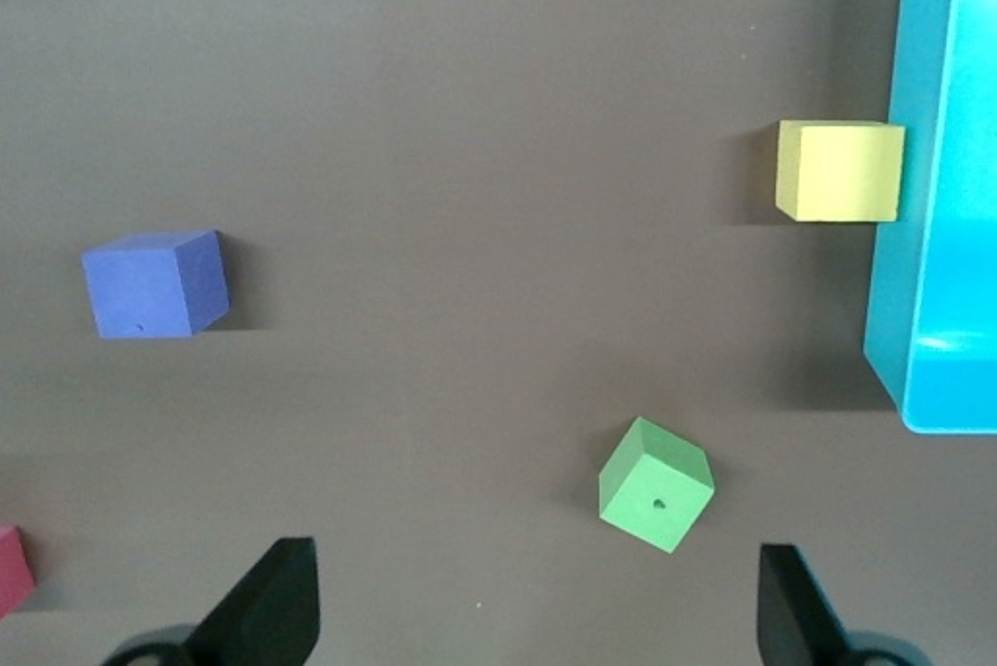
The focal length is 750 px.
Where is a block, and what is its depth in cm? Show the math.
Location: (656, 486)
Opposite edges: (624, 531), (685, 441)
Apparent size = √((685 − 624)² + (531 − 441)²) = 109 px
Physical size ≈ 8.1 cm
Distance from the camera = focal length × physical size ÷ apparent size = 750 × 8.1 ÷ 109 = 55.7 cm
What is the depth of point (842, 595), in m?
0.621
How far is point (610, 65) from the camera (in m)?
0.507
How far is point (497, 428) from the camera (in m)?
0.580
